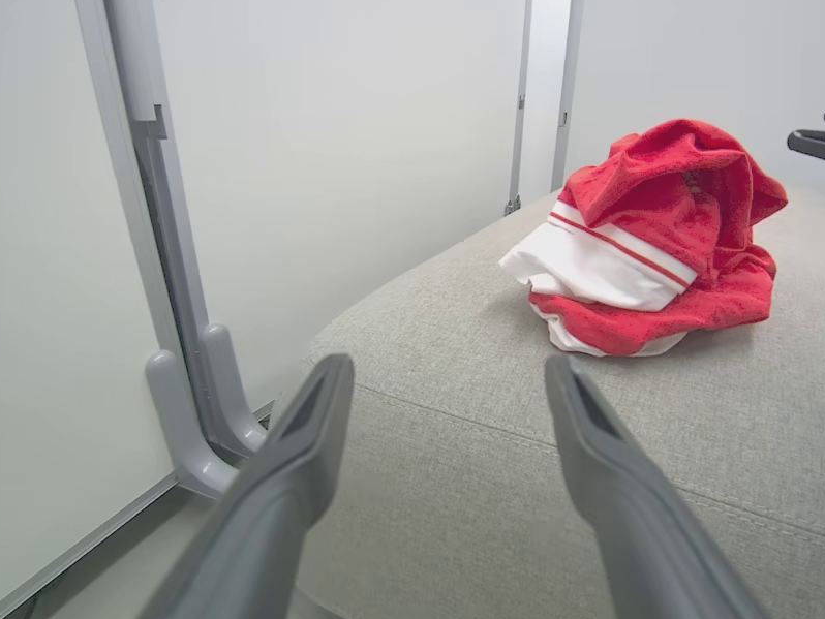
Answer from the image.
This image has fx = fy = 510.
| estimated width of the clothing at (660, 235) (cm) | 12.8 |
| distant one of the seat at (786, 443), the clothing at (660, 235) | clothing |
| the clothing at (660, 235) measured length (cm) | 18.3 |
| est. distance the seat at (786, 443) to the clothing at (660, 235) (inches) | 5.6 |
